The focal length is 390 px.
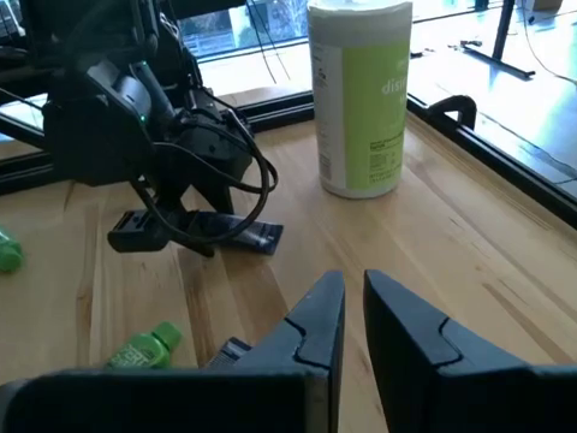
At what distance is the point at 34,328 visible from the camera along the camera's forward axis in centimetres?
38.0

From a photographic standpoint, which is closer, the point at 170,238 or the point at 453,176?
the point at 170,238

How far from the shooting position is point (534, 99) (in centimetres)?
232.5

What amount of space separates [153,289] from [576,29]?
13.973 ft

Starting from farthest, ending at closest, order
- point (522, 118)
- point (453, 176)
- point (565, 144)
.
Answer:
point (522, 118) → point (565, 144) → point (453, 176)

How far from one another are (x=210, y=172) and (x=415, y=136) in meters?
0.355

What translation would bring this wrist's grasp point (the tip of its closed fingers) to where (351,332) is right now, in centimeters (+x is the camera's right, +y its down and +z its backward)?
(3.6, 8.3, -22.7)

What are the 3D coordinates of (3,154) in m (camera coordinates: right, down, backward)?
(-0.436, -0.095, -0.628)

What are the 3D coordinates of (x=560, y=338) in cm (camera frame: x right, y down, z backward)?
(22.7, 10.2, -30.3)

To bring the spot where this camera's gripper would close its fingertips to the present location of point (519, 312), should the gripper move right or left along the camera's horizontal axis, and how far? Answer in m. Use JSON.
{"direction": "right", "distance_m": 0.185}

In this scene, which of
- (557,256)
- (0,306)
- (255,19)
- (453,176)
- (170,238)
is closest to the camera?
(170,238)

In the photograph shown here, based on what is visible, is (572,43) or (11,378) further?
(572,43)

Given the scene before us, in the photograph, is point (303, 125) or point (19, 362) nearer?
point (19, 362)

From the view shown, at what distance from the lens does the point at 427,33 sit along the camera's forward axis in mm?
3440

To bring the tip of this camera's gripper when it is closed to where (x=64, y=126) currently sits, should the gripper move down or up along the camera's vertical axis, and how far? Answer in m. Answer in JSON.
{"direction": "up", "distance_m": 0.074}

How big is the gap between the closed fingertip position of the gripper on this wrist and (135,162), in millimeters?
214

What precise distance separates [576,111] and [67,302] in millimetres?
2712

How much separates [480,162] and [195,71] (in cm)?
41.6

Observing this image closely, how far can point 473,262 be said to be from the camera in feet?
1.233

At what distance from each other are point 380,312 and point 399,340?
12 millimetres

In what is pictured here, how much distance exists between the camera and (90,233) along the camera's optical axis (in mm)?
480

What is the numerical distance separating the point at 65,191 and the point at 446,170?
0.520m

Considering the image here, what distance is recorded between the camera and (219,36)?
3484 mm

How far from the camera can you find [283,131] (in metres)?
0.625

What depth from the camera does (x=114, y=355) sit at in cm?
32.1

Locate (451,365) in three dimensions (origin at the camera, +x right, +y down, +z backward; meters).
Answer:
(0.024, 0.022, -0.056)

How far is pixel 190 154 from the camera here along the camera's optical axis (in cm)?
33.9
